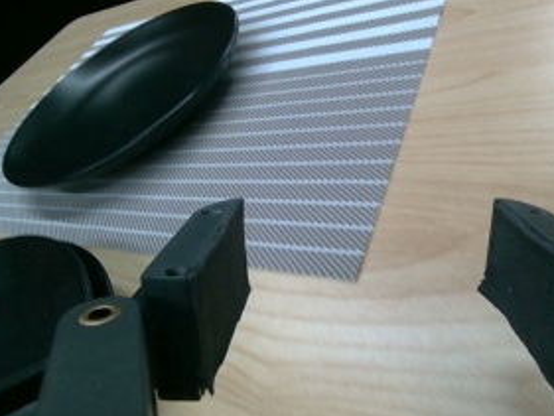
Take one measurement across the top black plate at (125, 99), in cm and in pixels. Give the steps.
Actual span ≈ 19.8 cm
Edge pixels: (8, 181), (237, 19)
Span in pixels = sqrt((237 - 8)^2 + (181 - 19)^2) = 281 px
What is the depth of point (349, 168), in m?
0.213
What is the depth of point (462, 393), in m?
0.132
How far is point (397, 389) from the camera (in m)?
0.140
